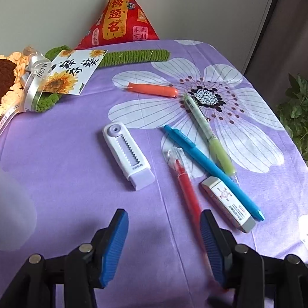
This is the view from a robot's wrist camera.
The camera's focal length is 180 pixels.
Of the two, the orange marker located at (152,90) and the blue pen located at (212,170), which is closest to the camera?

The blue pen.

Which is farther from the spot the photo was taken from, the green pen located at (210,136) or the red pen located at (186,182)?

The green pen.

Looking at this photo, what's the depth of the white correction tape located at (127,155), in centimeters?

16.3 centimeters.

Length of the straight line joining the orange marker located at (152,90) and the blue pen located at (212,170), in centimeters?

13.1 centimeters.

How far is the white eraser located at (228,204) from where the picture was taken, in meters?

0.154 meters.

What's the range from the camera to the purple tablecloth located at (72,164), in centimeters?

16.8 centimeters.

